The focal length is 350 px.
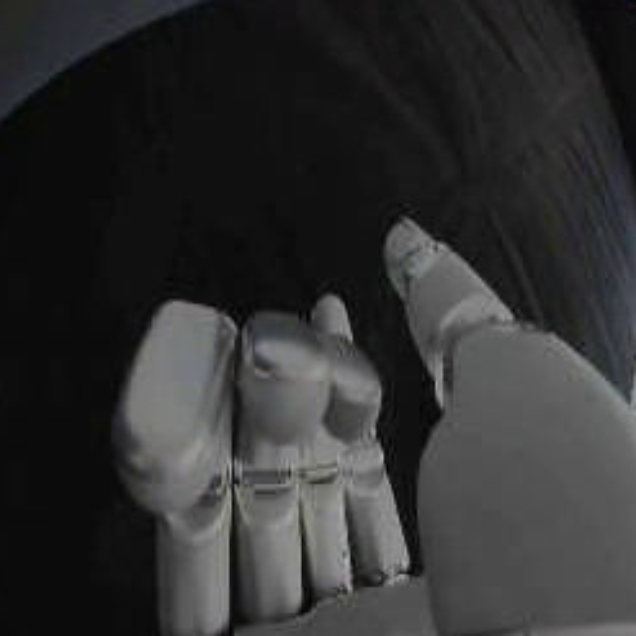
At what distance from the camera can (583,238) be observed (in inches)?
47.78

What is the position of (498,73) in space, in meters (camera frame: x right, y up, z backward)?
(0.598, 0.741, -1.048)

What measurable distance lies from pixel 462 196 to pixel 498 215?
0.162 meters

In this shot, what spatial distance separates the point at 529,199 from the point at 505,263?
27.8 cm

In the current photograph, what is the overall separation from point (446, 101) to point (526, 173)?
15.92 inches

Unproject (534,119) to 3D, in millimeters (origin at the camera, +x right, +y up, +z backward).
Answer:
(803, 667, -1125)

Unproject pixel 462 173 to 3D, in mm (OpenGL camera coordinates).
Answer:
(384, 334, -890)

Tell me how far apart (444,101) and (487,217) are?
0.299m

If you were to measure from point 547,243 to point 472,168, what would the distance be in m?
0.425

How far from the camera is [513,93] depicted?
1.077m

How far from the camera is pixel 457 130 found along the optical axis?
89.8 cm

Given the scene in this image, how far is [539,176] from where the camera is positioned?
1.087 meters

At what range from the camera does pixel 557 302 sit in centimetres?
105.2

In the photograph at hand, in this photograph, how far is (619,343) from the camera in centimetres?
131.5

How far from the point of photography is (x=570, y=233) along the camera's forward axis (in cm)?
115.6

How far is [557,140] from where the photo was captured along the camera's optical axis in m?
1.209

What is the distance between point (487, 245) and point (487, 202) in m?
0.114

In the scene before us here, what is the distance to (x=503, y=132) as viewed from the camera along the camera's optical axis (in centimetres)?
101.0
